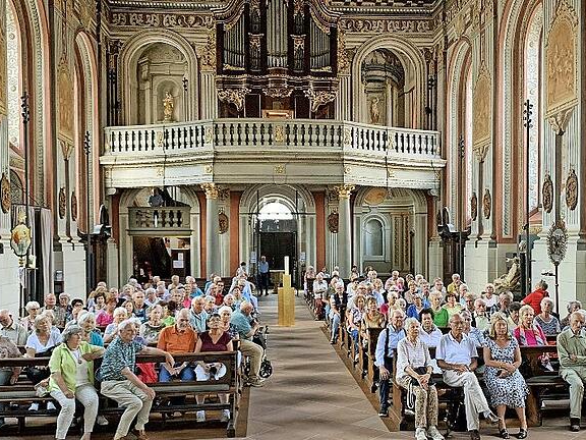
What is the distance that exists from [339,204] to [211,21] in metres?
6.72

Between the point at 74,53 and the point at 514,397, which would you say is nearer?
the point at 514,397

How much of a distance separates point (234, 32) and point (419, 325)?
1576cm

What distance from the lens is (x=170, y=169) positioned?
23085 millimetres

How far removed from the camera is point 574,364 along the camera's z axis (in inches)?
370

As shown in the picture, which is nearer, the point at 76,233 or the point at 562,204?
the point at 562,204

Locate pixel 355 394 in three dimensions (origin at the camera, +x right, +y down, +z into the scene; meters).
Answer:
(0.87, 2.41, 11.36)

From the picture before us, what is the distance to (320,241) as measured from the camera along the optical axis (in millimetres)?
26470

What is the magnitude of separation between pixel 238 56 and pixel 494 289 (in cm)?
1070

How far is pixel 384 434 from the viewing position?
29.9ft

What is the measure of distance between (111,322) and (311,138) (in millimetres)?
10841

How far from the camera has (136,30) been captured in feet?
82.7

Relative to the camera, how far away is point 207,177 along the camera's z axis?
22383 millimetres

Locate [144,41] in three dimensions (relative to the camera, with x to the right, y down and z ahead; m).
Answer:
(-4.51, -5.45, 25.37)

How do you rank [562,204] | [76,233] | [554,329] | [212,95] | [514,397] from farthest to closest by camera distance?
[212,95], [76,233], [562,204], [554,329], [514,397]

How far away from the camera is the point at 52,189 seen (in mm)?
18632

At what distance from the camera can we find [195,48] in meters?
25.5

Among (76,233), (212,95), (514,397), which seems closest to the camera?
(514,397)

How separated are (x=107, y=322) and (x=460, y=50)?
1440 cm

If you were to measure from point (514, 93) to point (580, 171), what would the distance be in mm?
4805

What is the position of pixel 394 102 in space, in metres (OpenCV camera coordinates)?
(3.46, -4.02, 28.08)

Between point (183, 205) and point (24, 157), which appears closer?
point (24, 157)

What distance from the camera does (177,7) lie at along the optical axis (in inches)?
994
